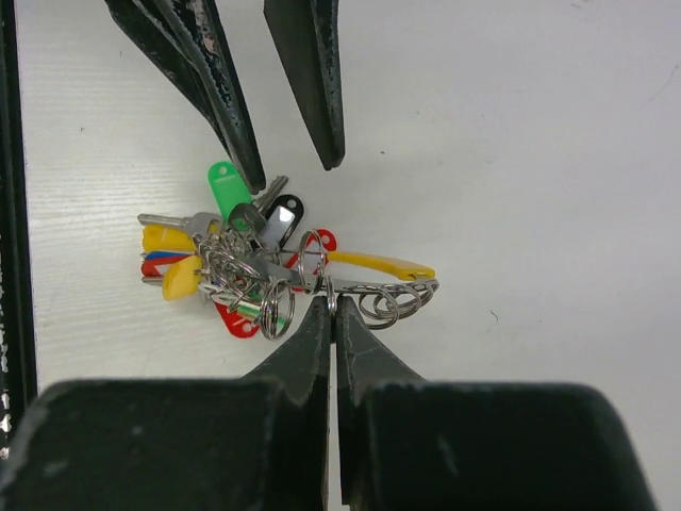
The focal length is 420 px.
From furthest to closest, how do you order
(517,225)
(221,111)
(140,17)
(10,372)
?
(517,225), (10,372), (140,17), (221,111)

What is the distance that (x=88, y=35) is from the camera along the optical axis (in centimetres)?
26.8

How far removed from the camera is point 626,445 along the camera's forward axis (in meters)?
0.03

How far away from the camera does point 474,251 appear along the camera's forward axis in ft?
1.04

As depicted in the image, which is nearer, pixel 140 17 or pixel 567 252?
pixel 140 17

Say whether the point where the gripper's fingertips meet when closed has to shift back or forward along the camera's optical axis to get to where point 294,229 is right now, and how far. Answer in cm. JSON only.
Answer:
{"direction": "forward", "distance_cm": 13.2}

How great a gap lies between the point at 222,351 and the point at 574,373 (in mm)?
270

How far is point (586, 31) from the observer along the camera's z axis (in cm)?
37.6

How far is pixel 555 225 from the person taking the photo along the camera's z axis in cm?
34.0

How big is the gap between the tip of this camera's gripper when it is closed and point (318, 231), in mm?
143

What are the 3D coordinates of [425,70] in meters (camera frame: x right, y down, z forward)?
(0.067, -0.148, 0.328)

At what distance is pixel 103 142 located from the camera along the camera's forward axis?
262mm

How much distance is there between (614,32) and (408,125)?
0.790ft

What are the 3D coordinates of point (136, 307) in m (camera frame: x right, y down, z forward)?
(-0.126, 0.031, 0.255)

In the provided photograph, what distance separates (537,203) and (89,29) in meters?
0.35

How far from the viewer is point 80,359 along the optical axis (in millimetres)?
244

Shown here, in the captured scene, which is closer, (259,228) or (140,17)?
(140,17)

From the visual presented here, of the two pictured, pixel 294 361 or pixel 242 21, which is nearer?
pixel 294 361

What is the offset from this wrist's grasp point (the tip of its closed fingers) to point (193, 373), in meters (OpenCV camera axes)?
(-0.090, 0.056, 0.109)

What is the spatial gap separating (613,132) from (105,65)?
41.1cm

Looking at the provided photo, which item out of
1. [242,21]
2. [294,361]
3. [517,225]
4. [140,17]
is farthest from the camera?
[517,225]

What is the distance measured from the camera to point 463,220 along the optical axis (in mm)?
319

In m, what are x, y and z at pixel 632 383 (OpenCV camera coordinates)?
(0.241, 0.105, 0.340)

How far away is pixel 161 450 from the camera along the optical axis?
3.0cm

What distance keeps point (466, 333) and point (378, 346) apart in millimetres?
231

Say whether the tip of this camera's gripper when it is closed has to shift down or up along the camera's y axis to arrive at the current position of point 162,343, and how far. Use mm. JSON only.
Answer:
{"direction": "down", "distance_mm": 37}

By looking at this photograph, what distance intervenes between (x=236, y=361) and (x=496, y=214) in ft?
0.73
